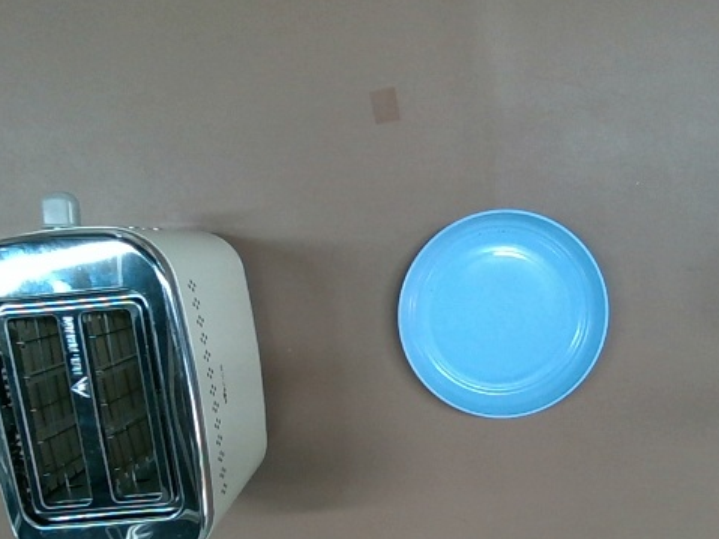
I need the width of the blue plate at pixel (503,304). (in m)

Around 0.200 m

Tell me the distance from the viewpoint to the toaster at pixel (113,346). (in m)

Around 0.415 m

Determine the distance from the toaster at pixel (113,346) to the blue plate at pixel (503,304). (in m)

Around 0.340 m

